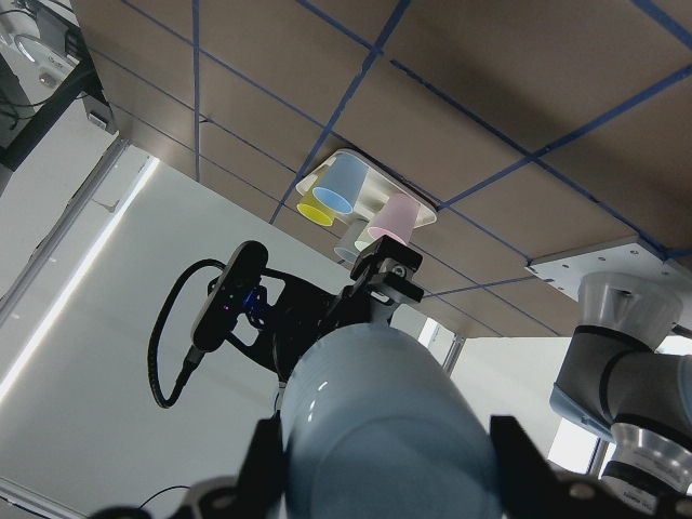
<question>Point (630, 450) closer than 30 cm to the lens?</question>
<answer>No</answer>
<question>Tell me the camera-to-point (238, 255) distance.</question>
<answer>34.9 cm</answer>
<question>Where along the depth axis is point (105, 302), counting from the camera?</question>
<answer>234.5 cm</answer>
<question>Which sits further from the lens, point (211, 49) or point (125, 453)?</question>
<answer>Point (125, 453)</answer>
